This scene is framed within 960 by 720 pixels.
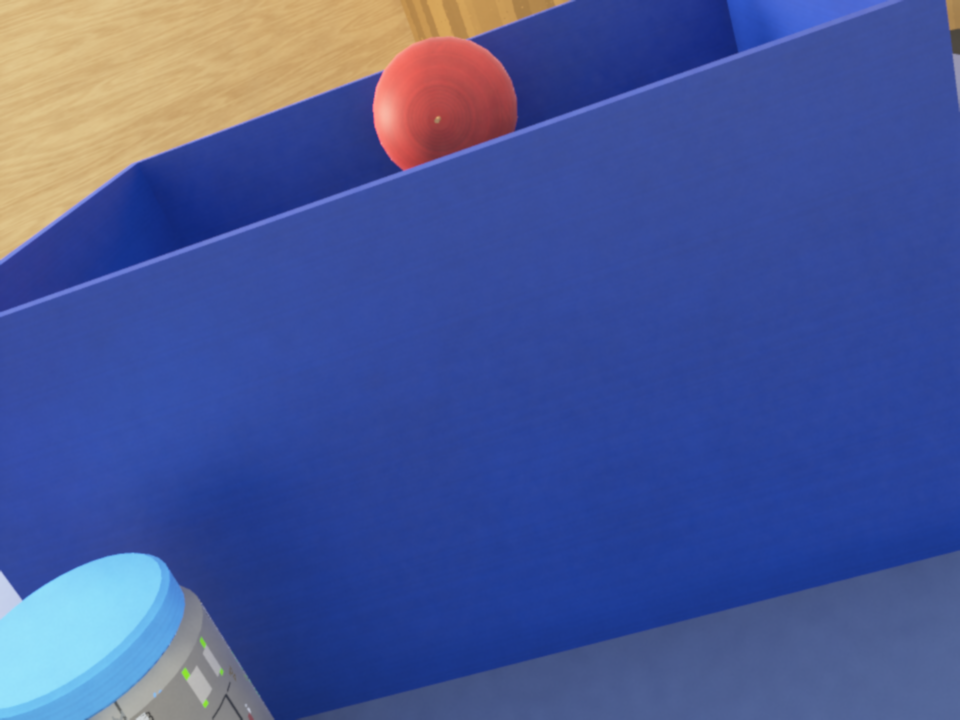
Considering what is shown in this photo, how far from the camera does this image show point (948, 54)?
0.292 metres

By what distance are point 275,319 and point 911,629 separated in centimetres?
26.6

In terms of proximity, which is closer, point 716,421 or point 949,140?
point 949,140

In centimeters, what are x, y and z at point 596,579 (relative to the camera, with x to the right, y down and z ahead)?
(4.9, 9.2, 38.7)

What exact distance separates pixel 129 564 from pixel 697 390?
0.216 meters

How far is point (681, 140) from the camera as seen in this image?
30.5 cm

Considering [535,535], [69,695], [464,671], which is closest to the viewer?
[69,695]

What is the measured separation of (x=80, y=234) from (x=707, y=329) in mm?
358

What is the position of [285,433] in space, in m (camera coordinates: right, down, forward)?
(-0.075, 0.028, 0.357)

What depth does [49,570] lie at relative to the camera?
0.388m

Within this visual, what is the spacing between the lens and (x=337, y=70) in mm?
4504

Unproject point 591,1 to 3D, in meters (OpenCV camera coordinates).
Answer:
(0.068, -0.217, 0.560)

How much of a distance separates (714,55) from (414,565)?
37.5 centimetres

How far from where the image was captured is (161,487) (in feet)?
1.210

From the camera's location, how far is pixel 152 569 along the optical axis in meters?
0.320

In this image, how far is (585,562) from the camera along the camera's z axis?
1.257 ft

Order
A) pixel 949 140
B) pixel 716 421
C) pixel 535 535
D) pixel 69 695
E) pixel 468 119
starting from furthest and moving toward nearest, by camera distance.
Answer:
pixel 468 119
pixel 535 535
pixel 716 421
pixel 949 140
pixel 69 695

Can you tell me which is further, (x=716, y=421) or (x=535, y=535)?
(x=535, y=535)

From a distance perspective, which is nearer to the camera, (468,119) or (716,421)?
(716,421)

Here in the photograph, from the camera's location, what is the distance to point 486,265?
12.81 inches

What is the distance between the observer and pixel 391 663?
409mm

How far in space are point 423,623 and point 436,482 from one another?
0.240ft

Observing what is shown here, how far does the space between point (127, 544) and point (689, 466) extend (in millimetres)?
231
